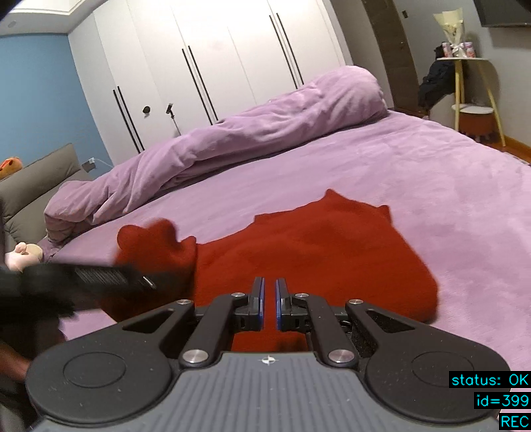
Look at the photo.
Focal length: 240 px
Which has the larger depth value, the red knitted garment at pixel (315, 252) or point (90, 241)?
point (90, 241)
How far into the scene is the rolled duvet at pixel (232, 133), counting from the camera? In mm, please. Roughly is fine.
732
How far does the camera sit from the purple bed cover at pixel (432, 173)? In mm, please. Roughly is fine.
323
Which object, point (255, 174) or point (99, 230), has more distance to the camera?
point (99, 230)
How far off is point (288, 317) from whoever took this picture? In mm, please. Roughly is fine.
94
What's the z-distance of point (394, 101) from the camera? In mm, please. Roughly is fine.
2601
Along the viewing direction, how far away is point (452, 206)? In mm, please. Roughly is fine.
247
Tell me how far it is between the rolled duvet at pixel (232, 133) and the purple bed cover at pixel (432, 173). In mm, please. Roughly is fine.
592
